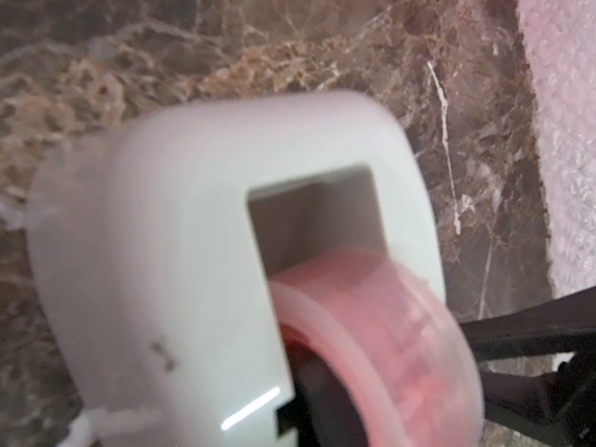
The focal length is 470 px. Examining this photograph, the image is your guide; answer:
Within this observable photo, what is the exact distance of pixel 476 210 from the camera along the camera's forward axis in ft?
0.543

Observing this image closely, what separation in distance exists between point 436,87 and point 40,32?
10.9 cm

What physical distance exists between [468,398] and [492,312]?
0.116 metres

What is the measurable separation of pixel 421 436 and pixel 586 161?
0.666 ft

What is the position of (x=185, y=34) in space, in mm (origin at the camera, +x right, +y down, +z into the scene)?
(-22, -37, 112)

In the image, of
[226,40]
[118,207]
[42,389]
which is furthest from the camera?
[226,40]

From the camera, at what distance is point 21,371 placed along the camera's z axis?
0.304 feet

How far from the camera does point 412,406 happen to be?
6.1cm

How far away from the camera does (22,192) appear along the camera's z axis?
0.095m

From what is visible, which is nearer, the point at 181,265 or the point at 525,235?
the point at 181,265

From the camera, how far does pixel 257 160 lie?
0.209 ft

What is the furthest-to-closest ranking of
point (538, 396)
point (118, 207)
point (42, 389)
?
1. point (538, 396)
2. point (42, 389)
3. point (118, 207)

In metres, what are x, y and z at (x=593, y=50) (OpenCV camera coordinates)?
(0.142, -0.078, 0.209)

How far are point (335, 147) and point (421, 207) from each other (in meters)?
0.020

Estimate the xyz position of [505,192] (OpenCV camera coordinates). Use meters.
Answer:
(0.083, -0.012, 0.176)

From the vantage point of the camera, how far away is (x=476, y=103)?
168 mm

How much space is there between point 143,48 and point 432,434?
0.295 ft

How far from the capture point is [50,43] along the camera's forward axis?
0.099 meters

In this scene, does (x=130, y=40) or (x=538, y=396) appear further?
(x=538, y=396)

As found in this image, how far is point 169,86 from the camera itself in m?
0.109

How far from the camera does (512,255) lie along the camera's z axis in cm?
17.8

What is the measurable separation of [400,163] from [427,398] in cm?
3.6

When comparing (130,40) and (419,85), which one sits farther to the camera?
(419,85)
